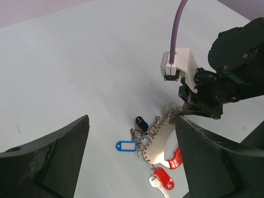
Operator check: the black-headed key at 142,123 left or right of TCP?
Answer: right
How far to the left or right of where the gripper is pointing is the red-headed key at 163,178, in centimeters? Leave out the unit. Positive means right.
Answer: +6.2
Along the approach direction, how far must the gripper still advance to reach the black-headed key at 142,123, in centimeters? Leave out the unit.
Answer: 11.4
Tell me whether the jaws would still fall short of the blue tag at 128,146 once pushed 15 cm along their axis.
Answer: nope
